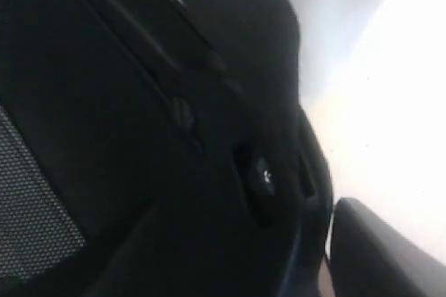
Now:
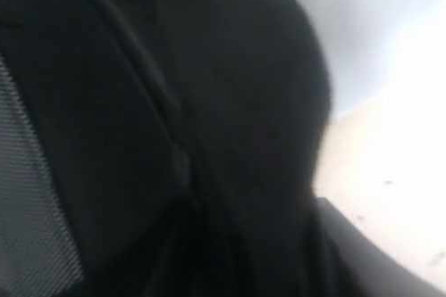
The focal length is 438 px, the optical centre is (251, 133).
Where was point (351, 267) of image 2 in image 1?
on the gripper
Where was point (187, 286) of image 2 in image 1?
on the gripper
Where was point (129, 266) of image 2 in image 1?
on the gripper
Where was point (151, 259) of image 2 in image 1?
on the gripper
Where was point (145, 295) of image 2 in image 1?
on the gripper
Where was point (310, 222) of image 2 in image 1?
on the gripper
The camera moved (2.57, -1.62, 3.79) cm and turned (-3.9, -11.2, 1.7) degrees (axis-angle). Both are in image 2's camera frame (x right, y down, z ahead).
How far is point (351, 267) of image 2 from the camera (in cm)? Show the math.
In image 1: it moves with the camera, so can't triangulate
Depth ~ 8.1 cm
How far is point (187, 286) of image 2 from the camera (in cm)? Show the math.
In image 1: it moves with the camera, so can't triangulate
Depth ~ 8.9 cm
